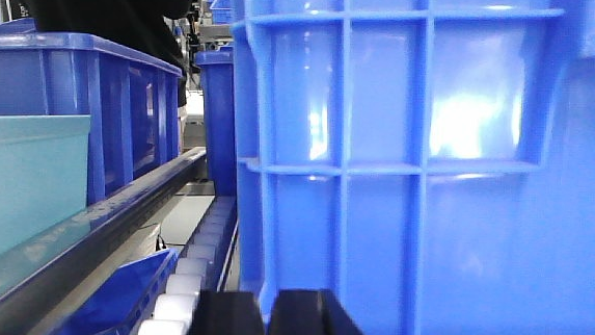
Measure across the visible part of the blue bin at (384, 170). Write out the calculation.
True size ≈ 13.2 cm
Edges: (247, 170), (587, 170)
Size in pixels = 587 - 247 = 340 px
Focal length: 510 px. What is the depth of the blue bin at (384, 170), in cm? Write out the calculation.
Distance = focal length × true size / size in pixels = 510 × 13.2 / 340 = 19.8 cm
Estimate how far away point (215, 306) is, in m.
0.101
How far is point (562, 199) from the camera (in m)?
0.202
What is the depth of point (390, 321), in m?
0.216
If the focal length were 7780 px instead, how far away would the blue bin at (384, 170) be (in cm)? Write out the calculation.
Distance = focal length × true size / size in pixels = 7780 × 13.2 / 340 = 302.0 cm
